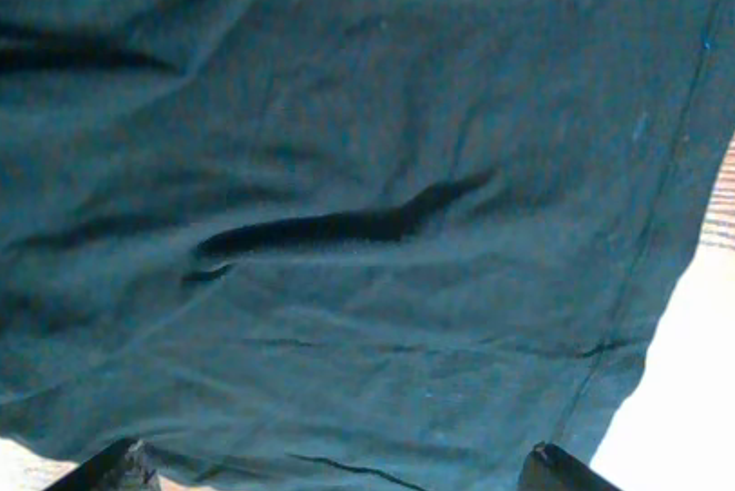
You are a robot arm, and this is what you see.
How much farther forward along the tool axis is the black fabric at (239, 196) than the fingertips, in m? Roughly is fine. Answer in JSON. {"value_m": 0.16}
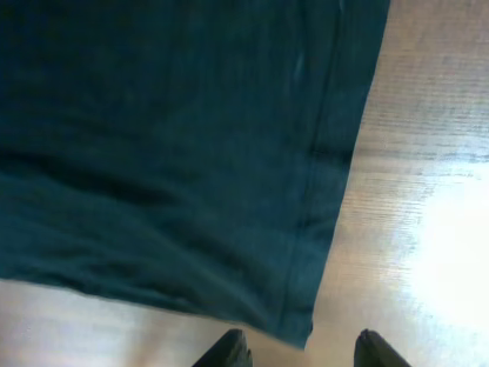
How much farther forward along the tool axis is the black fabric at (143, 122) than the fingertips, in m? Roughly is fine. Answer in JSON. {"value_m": 0.16}
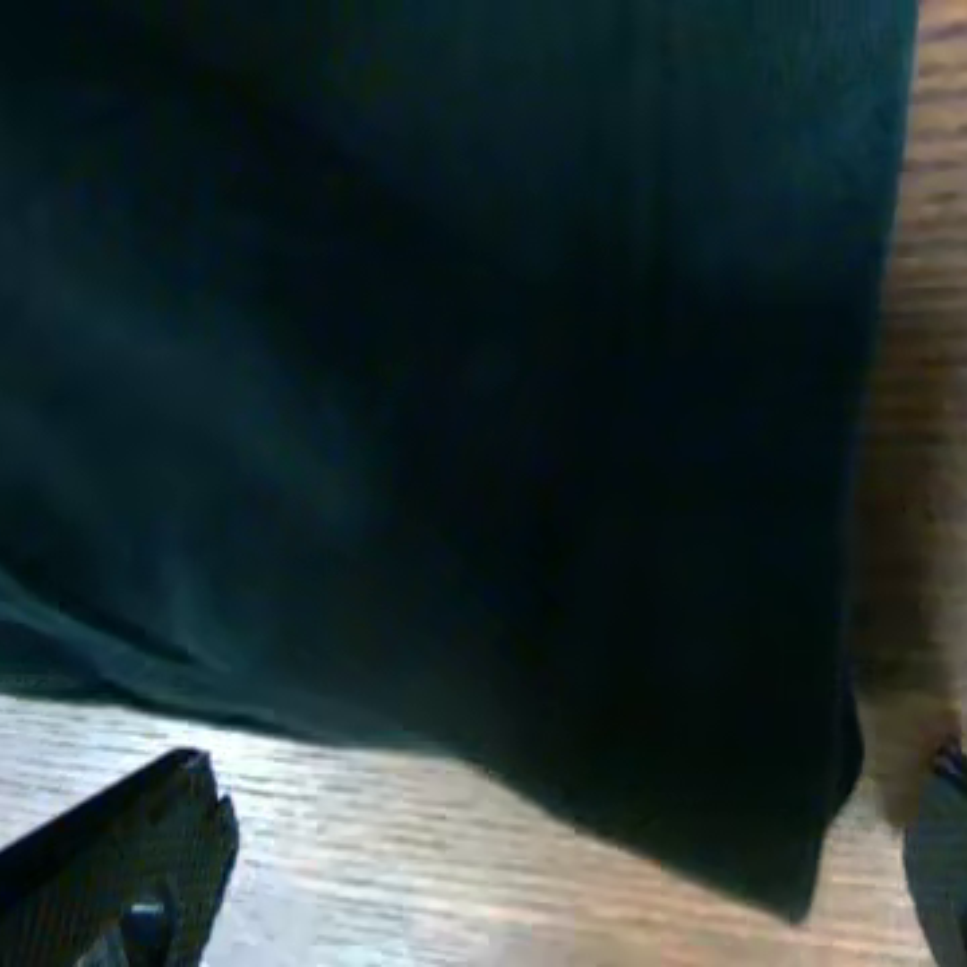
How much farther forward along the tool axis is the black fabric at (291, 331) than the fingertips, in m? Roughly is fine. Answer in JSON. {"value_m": 0.02}
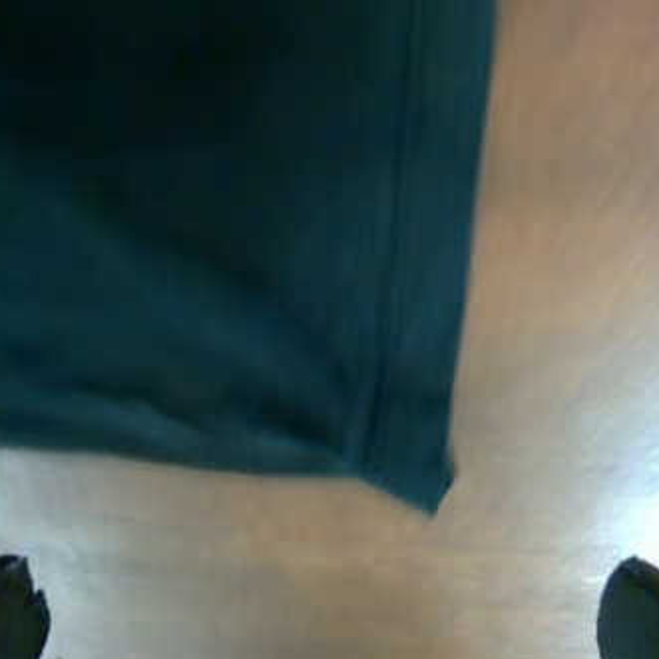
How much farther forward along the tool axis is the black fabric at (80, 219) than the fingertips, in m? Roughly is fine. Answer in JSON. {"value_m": 0.14}
